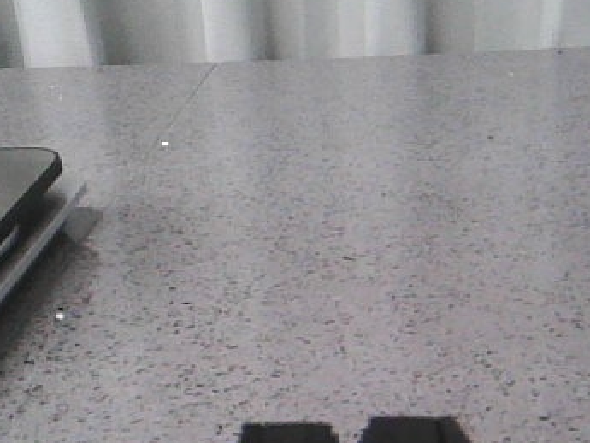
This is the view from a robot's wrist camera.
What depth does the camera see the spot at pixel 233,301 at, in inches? approx. 13 inches
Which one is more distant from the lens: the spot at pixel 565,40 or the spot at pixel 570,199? the spot at pixel 565,40
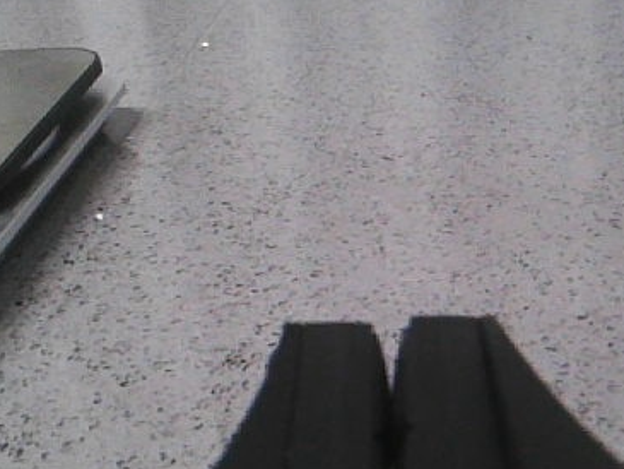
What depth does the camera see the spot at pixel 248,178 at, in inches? approx. 14 inches
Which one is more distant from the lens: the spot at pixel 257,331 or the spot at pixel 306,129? the spot at pixel 306,129
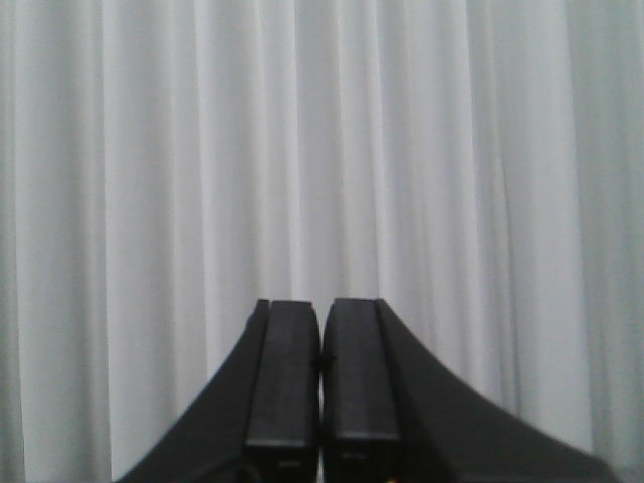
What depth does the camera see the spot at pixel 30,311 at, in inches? approx. 29 inches
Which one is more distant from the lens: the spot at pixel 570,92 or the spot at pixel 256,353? the spot at pixel 570,92
